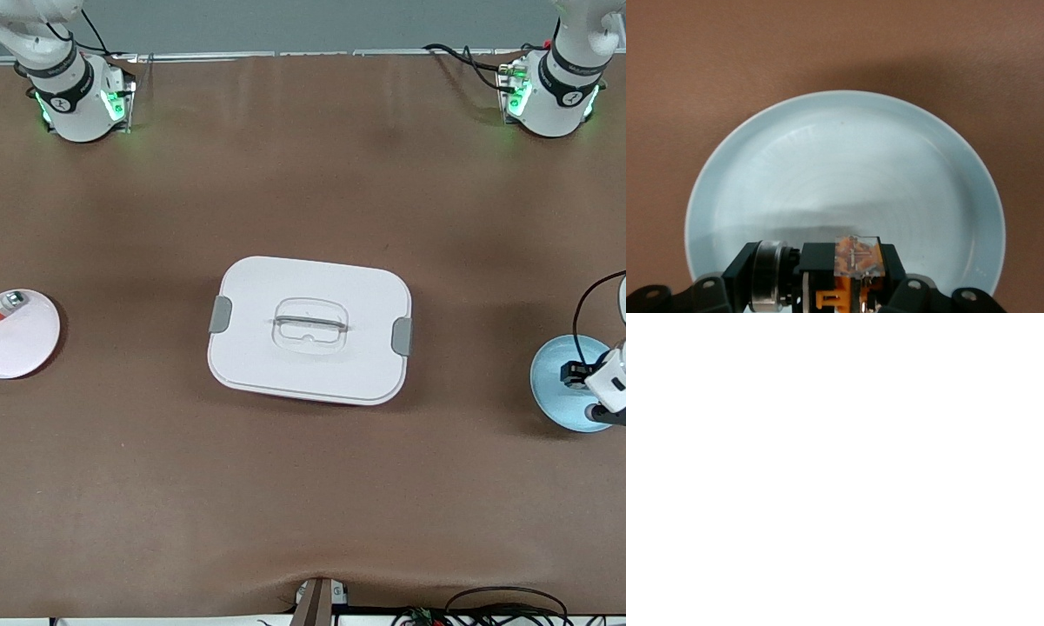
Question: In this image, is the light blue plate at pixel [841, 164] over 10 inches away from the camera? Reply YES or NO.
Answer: NO

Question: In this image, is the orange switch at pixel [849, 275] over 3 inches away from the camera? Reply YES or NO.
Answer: YES

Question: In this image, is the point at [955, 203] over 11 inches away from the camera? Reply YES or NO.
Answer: NO

